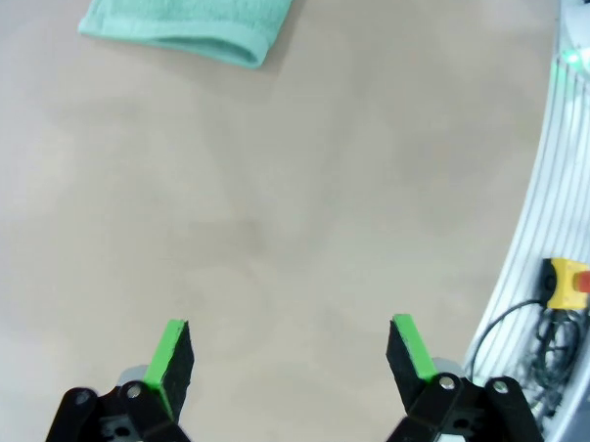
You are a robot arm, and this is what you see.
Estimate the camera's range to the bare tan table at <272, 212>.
Roughly 27.4cm.

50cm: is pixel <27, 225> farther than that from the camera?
No.

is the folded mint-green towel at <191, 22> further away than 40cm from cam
No.

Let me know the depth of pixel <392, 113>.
Somewhere near 28.7cm.

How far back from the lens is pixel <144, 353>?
Its depth is about 26.2cm.

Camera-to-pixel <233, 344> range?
It's roughly 27.4cm from the lens.

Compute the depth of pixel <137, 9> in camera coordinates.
Maybe 24.6cm.

